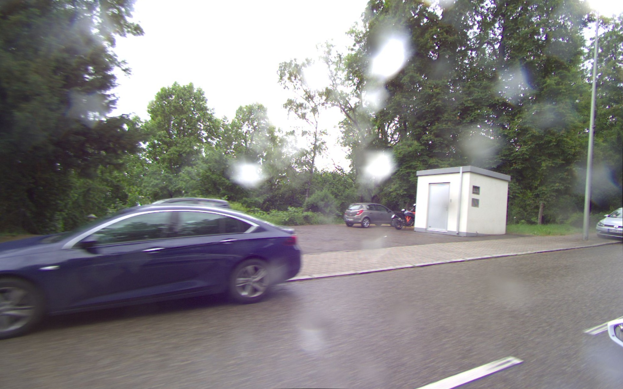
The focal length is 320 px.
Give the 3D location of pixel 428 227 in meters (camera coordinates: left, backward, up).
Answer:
(-5.68, -15.80, -1.46)

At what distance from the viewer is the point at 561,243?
1211 centimetres

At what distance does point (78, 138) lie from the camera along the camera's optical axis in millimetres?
10057

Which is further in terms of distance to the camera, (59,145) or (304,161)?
(304,161)

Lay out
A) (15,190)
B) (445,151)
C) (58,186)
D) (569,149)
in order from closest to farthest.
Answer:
(15,190), (58,186), (569,149), (445,151)

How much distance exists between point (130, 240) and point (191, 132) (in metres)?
38.5

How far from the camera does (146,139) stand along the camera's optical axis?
38.9ft

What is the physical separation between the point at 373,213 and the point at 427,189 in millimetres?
4432

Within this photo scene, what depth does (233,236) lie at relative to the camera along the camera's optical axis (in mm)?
4813

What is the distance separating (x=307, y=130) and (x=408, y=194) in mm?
9940

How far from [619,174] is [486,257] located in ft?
74.9

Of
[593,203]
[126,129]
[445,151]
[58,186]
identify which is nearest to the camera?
[126,129]

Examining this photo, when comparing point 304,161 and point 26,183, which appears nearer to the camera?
point 26,183

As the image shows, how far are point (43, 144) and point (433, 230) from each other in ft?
47.6

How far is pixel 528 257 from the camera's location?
8822 mm

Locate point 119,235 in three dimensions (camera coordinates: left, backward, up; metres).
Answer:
(2.47, -4.05, -0.47)

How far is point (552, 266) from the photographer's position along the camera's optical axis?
297 inches

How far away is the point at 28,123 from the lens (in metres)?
7.72

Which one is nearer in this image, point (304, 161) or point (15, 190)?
point (15, 190)

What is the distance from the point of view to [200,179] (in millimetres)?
23639

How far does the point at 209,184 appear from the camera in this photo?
24.6m

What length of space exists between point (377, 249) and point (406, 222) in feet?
31.6

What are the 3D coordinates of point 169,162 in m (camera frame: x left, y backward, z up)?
(17.13, -37.91, 3.91)
